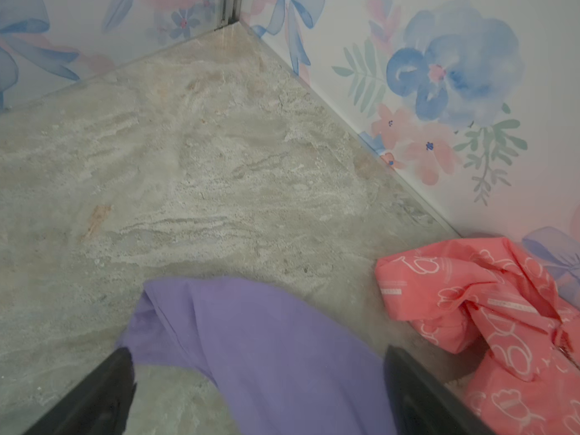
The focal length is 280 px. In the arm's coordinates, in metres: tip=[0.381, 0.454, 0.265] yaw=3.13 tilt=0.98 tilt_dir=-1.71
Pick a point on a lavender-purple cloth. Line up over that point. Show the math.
Lavender-purple cloth: pixel (296, 375)
Spot straight below the gripper: (215, 366)
Gap right in the picture ≈ 0.084 m
Gap up in the picture ≈ -0.009 m
Picture right, in the arm's axes = (cos(yaw), sin(yaw)) = (cos(3.13), sin(3.13)) = (-1.000, 0.012)
Picture up, in the arm's axes = (-sin(yaw), cos(yaw)) = (-0.012, -1.000)
Move = gap right × picture right + gap up × picture up = 0.084 × (-1.000, 0.012) + (-0.009) × (-0.012, -1.000) = (-0.084, 0.010) m
Target = tip + move = (0.381, 0.454) + (-0.084, 0.010) = (0.297, 0.464) m
Length of the move = √((-0.084)² + 0.010²) = 0.085 m
Lined up to begin with (within 0.02 m)? 0.085 ≥ 0.02, so no
